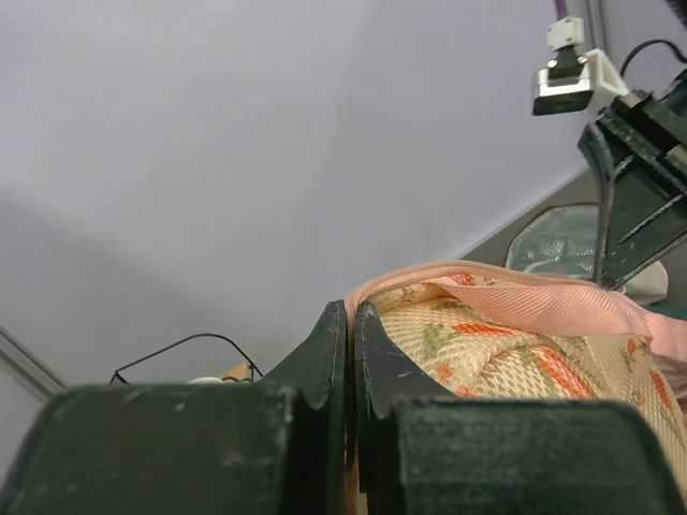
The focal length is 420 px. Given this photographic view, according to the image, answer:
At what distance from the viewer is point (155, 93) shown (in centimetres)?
60.5

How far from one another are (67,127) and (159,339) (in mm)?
358

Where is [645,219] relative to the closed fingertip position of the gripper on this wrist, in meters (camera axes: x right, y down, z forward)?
(0.200, -0.045, 0.132)

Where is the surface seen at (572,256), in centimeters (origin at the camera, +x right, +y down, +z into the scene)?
(35.7, -0.2, 66.5)

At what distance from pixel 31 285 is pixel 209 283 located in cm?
25.6

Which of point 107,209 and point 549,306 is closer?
point 549,306

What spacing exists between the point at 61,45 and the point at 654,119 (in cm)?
66.9

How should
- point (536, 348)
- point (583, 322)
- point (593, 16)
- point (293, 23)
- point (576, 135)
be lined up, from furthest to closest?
point (576, 135), point (593, 16), point (293, 23), point (583, 322), point (536, 348)

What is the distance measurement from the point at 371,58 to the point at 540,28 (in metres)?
0.370

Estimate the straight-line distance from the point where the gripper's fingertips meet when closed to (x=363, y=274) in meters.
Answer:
0.684

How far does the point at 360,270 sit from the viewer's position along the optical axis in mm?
828

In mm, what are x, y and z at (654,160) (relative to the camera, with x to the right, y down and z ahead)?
(200, -64, 272)

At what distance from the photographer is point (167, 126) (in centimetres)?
62.5

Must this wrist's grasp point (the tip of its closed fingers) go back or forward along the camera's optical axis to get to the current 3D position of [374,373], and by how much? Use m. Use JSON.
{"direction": "back", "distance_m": 0.066}

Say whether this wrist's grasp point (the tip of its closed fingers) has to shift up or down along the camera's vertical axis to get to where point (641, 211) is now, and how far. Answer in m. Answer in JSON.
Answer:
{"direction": "up", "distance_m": 0.051}

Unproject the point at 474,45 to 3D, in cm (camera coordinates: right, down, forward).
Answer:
(23.4, -39.6, 77.4)

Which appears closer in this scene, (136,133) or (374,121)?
(136,133)

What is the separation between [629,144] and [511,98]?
628mm

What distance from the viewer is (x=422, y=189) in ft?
2.708

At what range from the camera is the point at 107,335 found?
2.243 feet

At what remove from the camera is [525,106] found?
0.858 meters

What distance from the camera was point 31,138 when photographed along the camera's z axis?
566 mm

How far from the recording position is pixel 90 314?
66.4 cm

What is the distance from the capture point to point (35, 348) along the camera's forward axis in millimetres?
649

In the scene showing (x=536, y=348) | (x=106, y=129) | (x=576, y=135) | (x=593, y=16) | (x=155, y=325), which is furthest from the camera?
(x=576, y=135)

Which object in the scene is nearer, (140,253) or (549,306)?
(549,306)

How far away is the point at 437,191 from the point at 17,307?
73.9 cm
